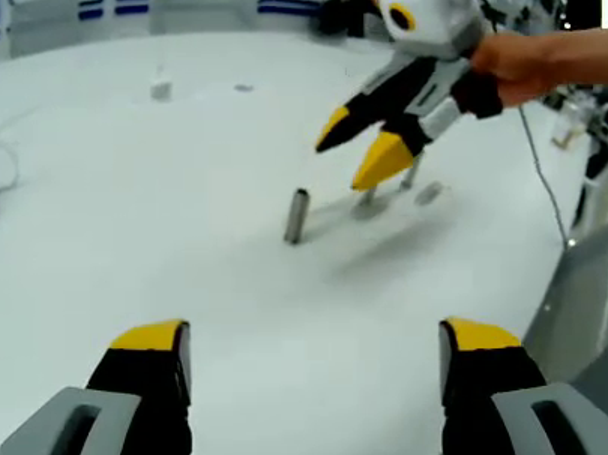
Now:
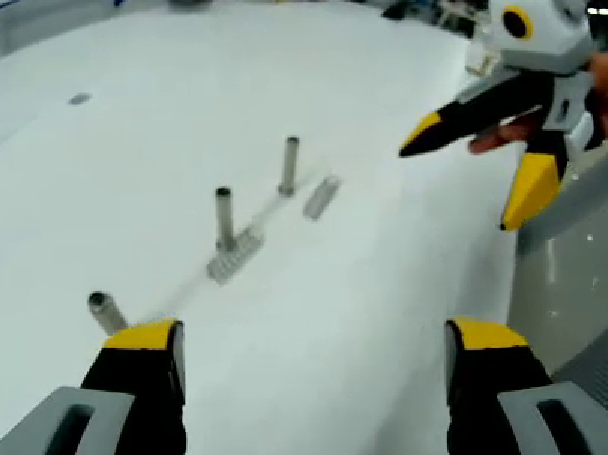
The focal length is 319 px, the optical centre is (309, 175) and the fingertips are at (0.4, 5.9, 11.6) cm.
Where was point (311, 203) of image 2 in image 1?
[421, 196]
